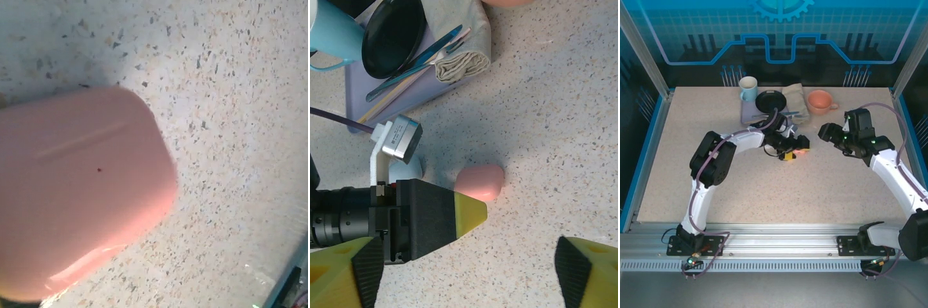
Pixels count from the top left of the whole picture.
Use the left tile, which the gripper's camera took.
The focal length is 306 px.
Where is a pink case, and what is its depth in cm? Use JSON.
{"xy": [49, 193], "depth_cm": 6.7}
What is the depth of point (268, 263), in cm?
34.2
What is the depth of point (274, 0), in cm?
18.1
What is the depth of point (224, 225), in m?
0.212
